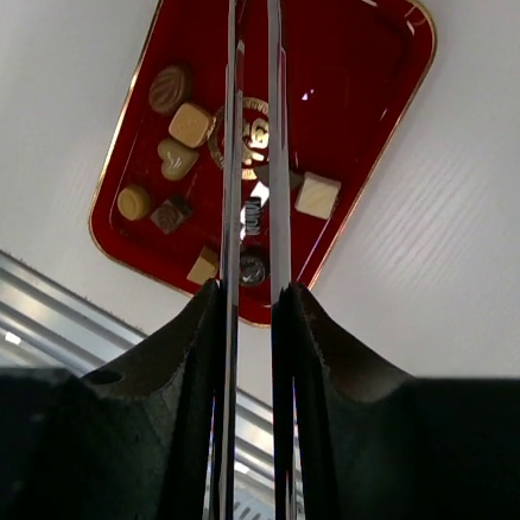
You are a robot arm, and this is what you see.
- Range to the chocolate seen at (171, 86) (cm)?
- roughly 30.5 centimetres
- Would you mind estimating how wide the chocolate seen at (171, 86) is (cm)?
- roughly 2.3 centimetres
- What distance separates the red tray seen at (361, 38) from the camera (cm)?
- roughly 29.3 centimetres
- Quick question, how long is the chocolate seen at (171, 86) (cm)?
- roughly 3.4 centimetres
